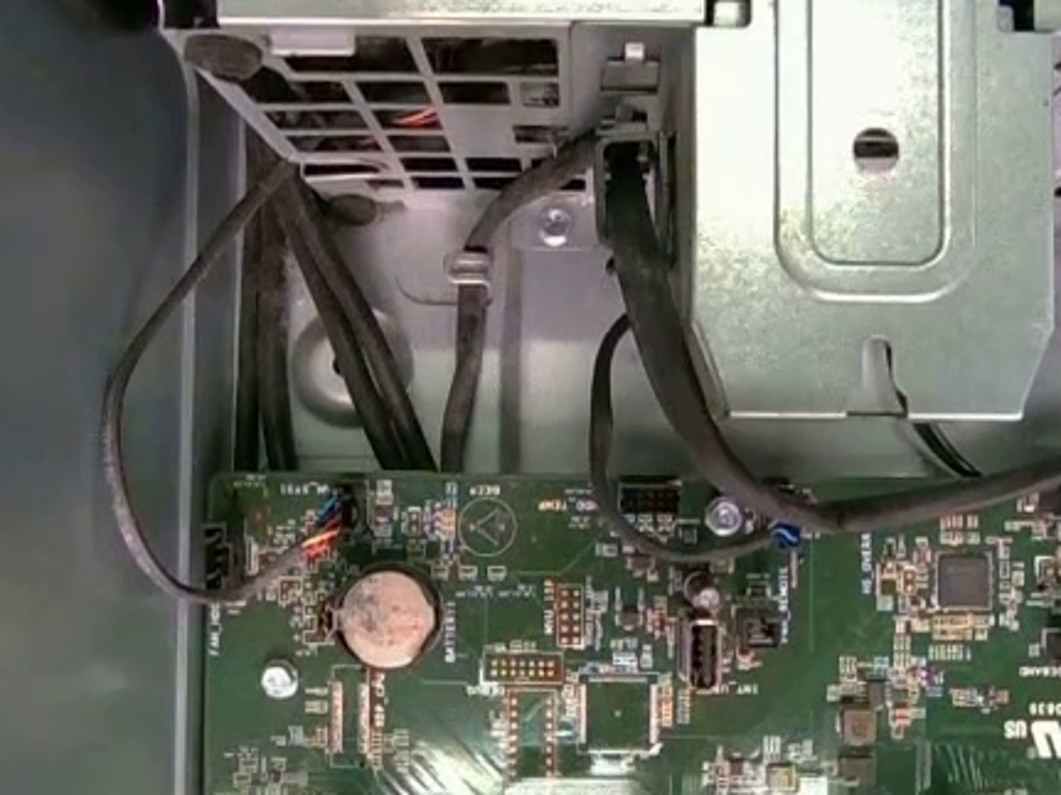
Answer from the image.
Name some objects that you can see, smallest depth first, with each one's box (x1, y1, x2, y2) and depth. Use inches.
black cable: [441, 133, 598, 473], 7.1 in
black cable: [588, 318, 773, 564], 8.2 in
black cable: [283, 185, 438, 473], 8.4 in
black cable: [911, 423, 982, 480], 8.4 in
black cable: [276, 194, 411, 470], 8.6 in
black cable: [231, 217, 266, 473], 8.6 in
black cable: [254, 217, 298, 473], 8.8 in

